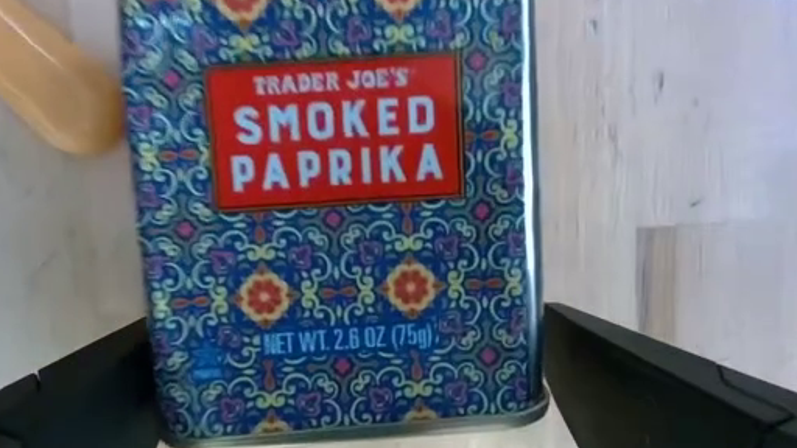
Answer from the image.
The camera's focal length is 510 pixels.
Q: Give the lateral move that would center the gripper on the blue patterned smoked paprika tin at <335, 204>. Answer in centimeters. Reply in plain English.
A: About 0.9 centimetres left, I think.
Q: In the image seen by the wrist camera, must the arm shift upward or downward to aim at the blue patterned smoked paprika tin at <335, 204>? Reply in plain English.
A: Looks like up.
